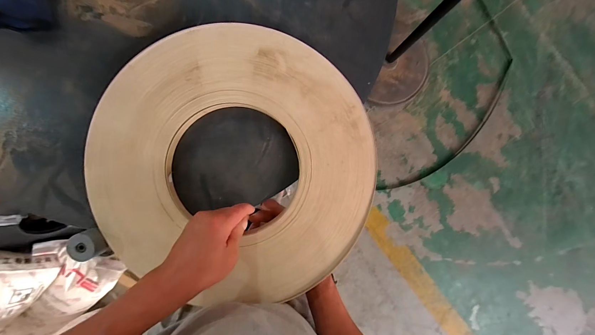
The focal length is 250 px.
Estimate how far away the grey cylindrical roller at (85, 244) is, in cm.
35.5
